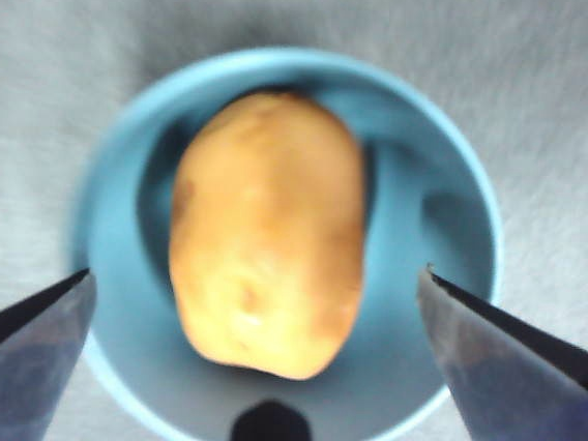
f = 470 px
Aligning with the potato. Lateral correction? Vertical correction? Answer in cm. Right 0.1 cm, up 1.2 cm
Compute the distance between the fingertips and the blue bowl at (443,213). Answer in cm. 6.3 cm
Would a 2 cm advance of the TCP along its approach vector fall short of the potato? No
